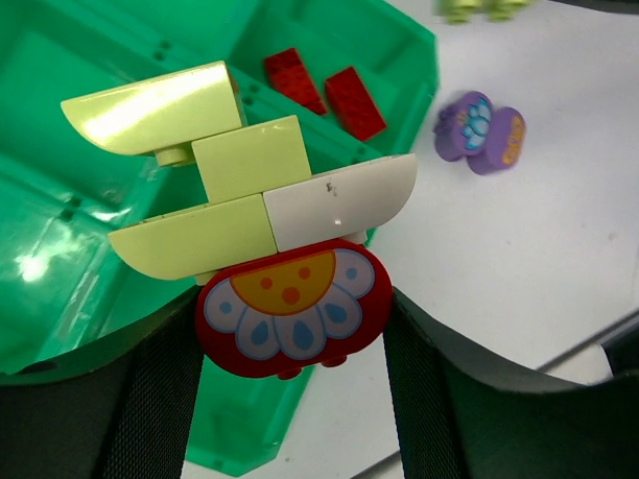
[request] The point at (270, 220) and the point at (464, 63): which of them is farther from the lens? Answer in a sentence.
[reply] Between the point at (464, 63) and the point at (270, 220), the one that lies farther from the camera is the point at (464, 63).
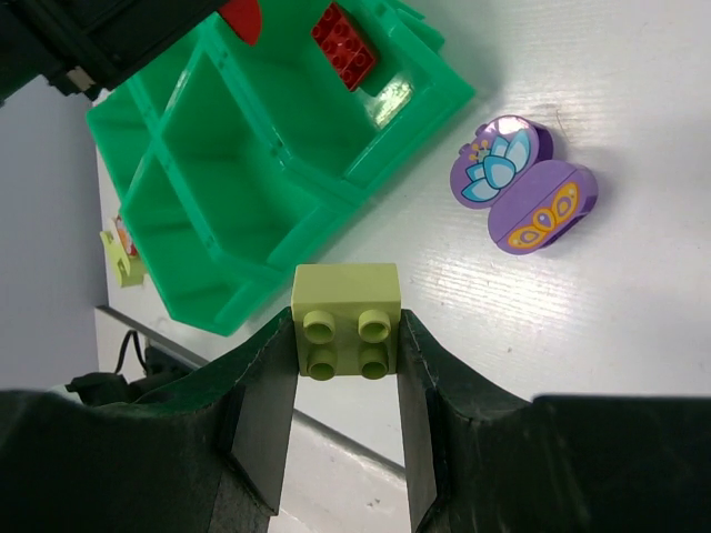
[request] The point at (83, 156) and the point at (206, 191): which of them is farther from the lens? Answer in a sentence.
[reply] Between the point at (206, 191) and the point at (83, 156), the one that lies farther from the camera is the point at (83, 156).
